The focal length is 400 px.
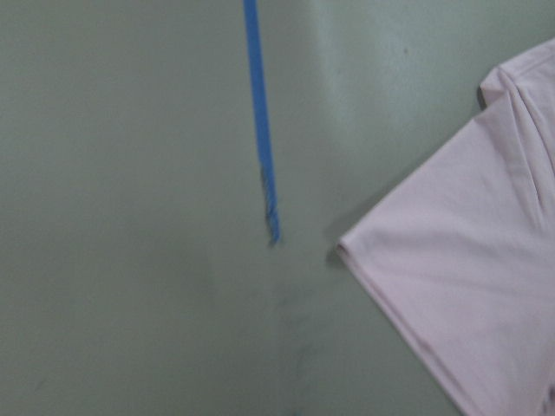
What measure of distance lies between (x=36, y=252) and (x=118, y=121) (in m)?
0.10

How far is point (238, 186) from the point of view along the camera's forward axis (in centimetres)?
28.0

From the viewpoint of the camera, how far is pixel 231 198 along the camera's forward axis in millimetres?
277

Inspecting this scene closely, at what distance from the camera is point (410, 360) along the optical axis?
10.62 inches

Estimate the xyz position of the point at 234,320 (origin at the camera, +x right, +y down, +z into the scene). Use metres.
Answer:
(-0.028, 0.071, 0.260)

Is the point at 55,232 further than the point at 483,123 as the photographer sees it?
No

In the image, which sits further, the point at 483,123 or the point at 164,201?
the point at 483,123

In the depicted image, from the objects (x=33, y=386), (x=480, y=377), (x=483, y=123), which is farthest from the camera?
(x=483, y=123)

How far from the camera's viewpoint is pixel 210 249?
268 millimetres

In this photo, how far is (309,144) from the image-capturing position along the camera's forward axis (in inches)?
11.55

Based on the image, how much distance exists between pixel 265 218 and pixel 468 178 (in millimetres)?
158

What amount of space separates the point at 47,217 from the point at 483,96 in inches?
13.11

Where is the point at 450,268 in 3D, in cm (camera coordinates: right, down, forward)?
(12.3, 4.1, 28.8)

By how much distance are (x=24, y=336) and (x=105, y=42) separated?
0.669 ft

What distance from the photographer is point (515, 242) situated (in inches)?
11.78

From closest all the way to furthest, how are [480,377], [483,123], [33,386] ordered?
1. [33,386]
2. [480,377]
3. [483,123]

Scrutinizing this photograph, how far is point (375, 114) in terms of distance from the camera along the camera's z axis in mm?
306

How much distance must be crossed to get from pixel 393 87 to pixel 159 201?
0.640ft

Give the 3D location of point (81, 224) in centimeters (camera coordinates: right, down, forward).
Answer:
(-12.6, 0.9, 26.0)

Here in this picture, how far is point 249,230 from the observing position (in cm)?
27.4

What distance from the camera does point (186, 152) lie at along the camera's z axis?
27.9cm

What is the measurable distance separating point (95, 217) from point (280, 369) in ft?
0.51

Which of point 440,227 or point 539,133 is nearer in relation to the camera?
point 440,227
